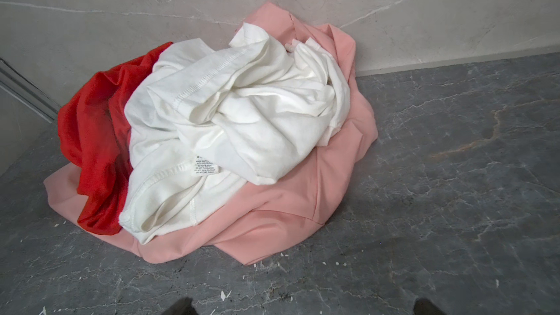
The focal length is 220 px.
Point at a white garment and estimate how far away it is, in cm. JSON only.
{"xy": [243, 105], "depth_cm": 22.2}
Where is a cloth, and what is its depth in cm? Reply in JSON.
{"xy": [93, 128], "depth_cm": 25.4}
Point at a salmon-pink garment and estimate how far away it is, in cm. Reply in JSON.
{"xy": [270, 215], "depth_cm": 22.6}
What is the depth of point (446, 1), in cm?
31.4
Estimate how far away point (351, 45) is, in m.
0.33
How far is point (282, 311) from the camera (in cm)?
21.5
